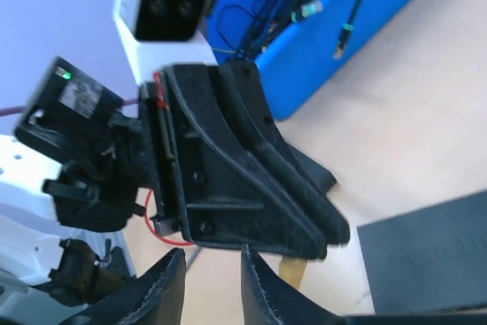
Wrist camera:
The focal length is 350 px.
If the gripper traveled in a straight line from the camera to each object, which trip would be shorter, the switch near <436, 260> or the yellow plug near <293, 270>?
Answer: the yellow plug
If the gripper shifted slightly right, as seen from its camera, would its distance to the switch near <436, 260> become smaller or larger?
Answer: smaller
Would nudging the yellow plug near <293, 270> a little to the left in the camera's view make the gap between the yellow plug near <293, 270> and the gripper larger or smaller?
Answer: smaller
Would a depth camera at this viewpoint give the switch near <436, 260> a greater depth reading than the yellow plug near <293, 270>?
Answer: yes
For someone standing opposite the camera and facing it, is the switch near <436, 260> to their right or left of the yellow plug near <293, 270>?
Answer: left
